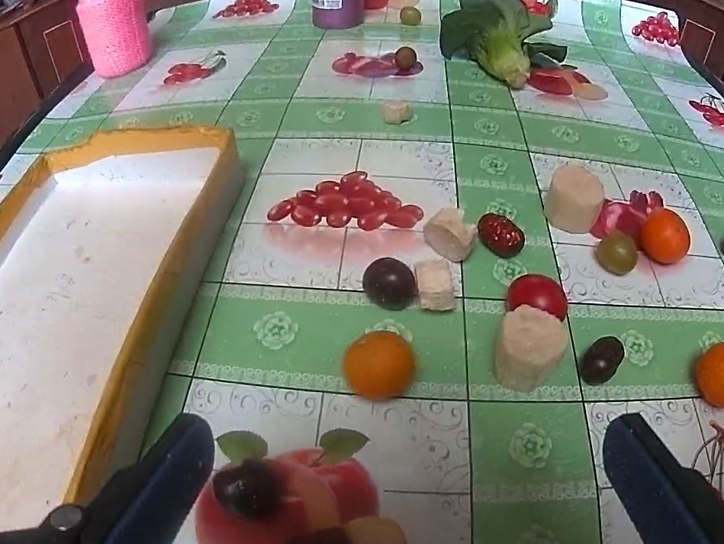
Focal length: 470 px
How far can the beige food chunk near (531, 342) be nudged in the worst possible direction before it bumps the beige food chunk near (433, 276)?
3.2 centimetres
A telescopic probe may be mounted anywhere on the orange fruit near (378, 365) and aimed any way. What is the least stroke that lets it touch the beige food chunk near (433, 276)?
2.9 centimetres
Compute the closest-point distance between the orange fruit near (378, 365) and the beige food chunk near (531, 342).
3.7 centimetres
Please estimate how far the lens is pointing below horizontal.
50°
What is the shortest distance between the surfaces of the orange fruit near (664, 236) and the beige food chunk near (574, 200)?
2.9 centimetres
